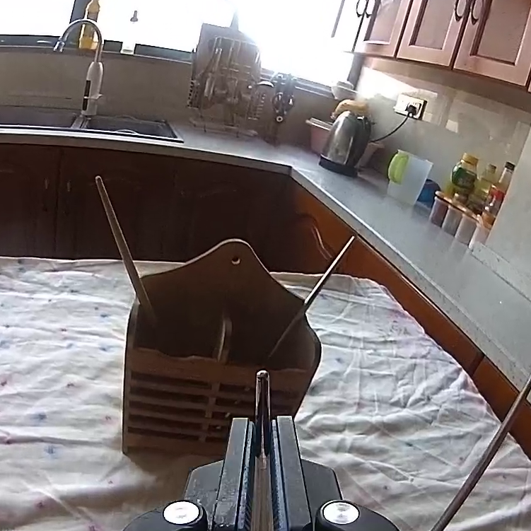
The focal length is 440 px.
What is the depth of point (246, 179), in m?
1.318
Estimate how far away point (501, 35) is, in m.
0.832
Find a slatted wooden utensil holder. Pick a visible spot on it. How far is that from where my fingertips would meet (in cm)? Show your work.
Where the fingertips would meet: pixel (255, 433), depth ≈ 13.1 cm
Slatted wooden utensil holder: pixel (220, 310), depth ≈ 36.1 cm
Ahead = object depth − fingertip depth = 36.1 − 13.1 = 23.0 cm
Right of the fingertips ≈ -2.9 cm
Down from the fingertips ≈ -4.2 cm
Total distance = √(ahead² + right² + down²) = √(23.0² + (-2.9)² + (-4.2)²) = 23.6 cm
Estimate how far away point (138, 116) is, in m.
1.527
